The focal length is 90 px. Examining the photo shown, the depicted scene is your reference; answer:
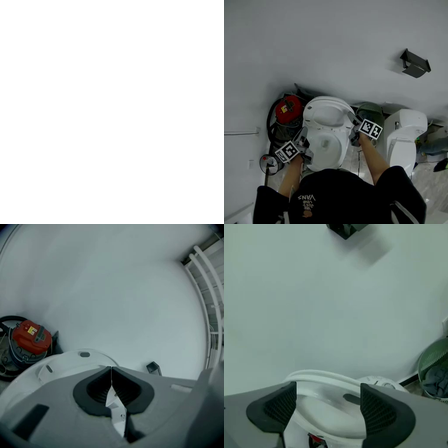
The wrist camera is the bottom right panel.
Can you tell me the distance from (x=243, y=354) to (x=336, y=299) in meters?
0.868

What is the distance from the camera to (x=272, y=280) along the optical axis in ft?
1.161

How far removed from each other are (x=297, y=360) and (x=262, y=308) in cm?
40.6

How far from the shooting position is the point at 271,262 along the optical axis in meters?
0.308

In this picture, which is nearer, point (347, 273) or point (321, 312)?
point (347, 273)

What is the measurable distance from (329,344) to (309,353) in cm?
14.9

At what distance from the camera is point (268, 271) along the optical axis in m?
0.329

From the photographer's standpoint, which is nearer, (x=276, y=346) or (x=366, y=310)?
(x=366, y=310)

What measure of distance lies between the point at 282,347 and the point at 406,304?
75.3 cm

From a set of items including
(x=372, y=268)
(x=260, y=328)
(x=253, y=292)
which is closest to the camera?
(x=372, y=268)

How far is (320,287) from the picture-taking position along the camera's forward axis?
0.368m

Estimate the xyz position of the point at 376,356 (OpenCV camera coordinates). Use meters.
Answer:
(0.239, 0.122, 0.514)

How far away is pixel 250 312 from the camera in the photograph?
44.3 cm

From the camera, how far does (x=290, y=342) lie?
52.6cm

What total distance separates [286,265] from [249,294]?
323 mm

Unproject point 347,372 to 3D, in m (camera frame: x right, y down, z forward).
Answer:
(0.080, 0.248, 0.591)

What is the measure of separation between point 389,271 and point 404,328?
27.7 cm

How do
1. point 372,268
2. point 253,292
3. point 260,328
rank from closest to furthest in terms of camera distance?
1. point 372,268
2. point 253,292
3. point 260,328

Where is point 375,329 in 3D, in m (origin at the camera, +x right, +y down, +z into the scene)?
(0.194, -0.033, 0.438)

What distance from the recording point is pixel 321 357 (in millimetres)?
557

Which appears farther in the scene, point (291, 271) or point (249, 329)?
point (249, 329)

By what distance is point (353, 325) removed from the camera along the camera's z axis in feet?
1.448

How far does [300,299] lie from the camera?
400 millimetres
